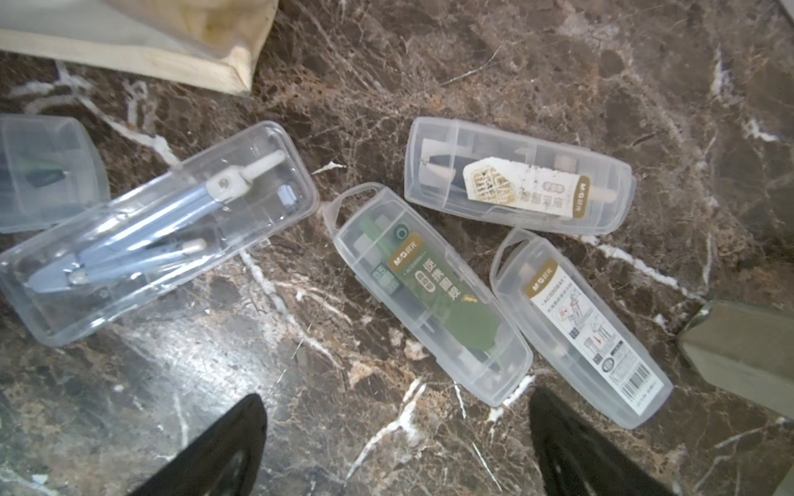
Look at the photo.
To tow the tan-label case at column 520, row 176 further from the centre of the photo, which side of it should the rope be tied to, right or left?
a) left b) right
b
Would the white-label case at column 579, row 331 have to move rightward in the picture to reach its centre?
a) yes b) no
b
